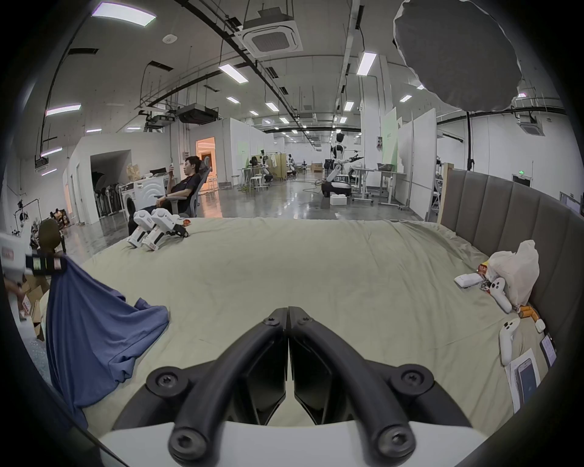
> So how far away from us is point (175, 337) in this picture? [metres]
0.263
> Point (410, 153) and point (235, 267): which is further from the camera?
point (410, 153)
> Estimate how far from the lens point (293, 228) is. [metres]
0.840
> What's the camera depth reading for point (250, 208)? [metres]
3.481
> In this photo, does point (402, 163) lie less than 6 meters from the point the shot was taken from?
Yes
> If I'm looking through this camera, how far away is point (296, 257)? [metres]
0.579
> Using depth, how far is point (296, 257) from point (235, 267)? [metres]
0.203
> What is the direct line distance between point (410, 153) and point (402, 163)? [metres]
0.432
